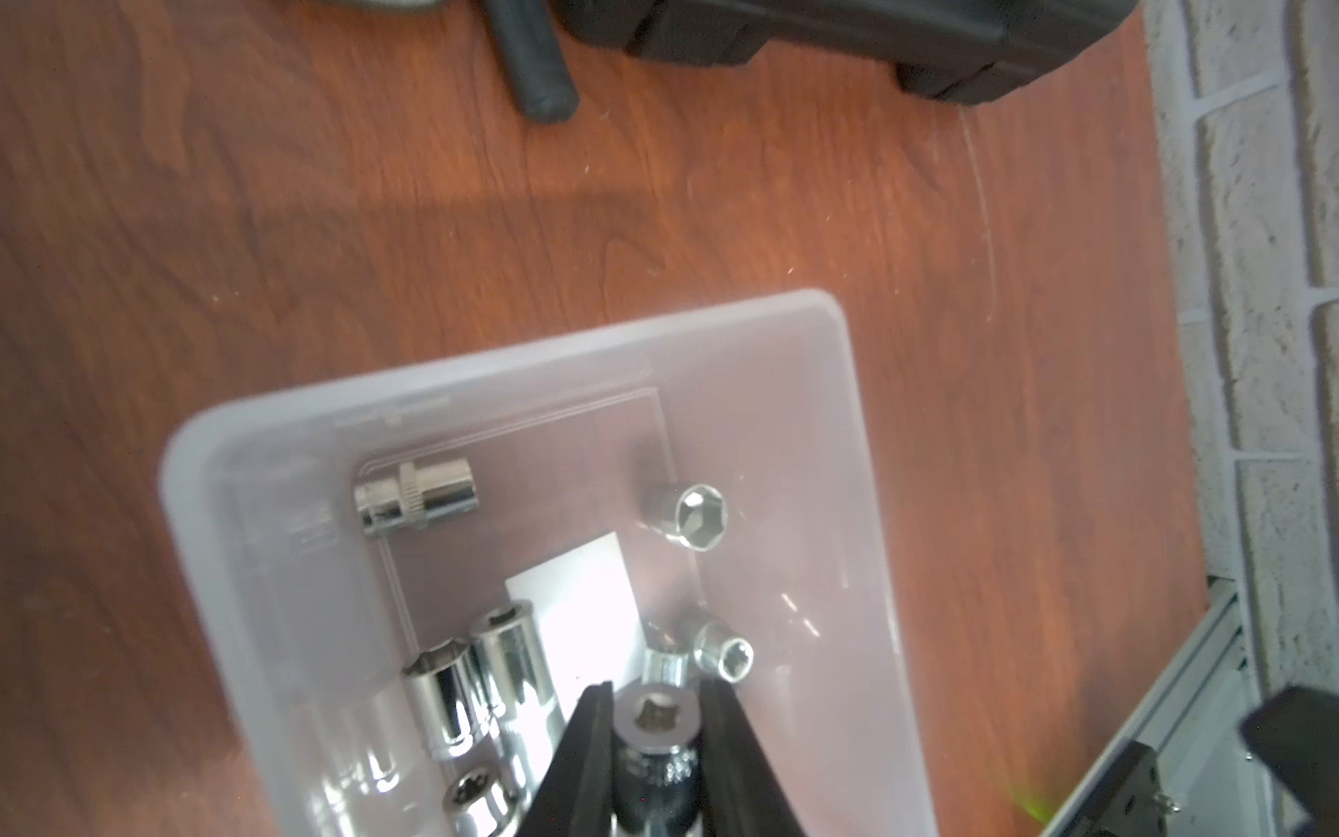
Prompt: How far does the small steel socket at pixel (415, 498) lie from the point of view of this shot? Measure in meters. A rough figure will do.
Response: About 0.12m from the camera.

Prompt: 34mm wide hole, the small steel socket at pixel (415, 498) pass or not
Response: Yep.

